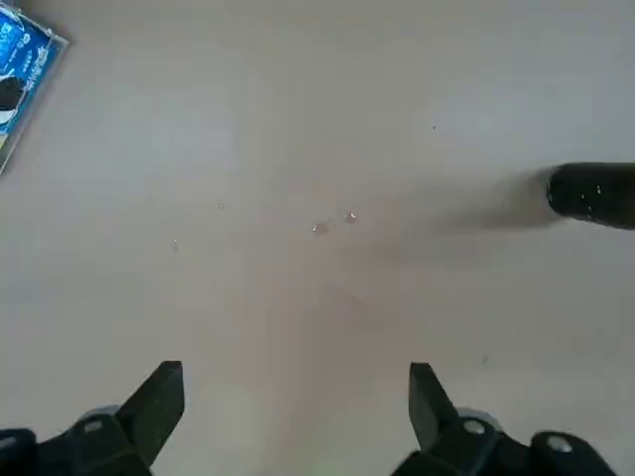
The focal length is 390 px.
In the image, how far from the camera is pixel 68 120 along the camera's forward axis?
0.55m

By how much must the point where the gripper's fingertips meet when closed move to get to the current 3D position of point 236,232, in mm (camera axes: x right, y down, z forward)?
(-119, -68, 437)

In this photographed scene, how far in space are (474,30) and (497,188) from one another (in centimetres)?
23.3

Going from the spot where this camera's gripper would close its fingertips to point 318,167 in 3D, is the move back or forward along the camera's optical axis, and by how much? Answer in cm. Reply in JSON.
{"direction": "forward", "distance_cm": 42.2}

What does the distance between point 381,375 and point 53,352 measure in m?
0.54

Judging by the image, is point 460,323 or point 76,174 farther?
point 460,323

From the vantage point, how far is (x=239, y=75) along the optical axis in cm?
54.7

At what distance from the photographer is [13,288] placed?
598 mm

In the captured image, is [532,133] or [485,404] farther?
[485,404]

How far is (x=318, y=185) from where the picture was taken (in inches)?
22.97

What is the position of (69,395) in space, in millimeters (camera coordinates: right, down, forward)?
(-418, 254, 639)

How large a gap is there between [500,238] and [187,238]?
19.44 inches

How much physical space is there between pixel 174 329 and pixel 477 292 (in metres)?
0.50

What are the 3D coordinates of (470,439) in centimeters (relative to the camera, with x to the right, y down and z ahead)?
(3.6, 4.7, 9.1)

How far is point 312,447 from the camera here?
26.67 inches

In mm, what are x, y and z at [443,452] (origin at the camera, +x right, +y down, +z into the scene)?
(28, 48, 87)

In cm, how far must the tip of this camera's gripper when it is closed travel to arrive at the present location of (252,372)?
52.5

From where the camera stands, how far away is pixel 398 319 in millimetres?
634

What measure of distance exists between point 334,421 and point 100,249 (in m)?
0.48

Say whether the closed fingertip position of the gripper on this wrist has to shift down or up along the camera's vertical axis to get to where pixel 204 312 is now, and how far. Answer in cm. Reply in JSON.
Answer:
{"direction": "down", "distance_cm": 6.1}

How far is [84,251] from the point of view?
1.936ft

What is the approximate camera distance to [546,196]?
0.60 m

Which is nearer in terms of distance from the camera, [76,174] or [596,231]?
[76,174]

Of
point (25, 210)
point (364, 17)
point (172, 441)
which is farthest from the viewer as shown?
point (172, 441)

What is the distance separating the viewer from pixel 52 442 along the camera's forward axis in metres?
0.10

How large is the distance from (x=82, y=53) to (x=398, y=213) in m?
0.51

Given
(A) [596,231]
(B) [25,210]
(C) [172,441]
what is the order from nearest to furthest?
1. (B) [25,210]
2. (A) [596,231]
3. (C) [172,441]
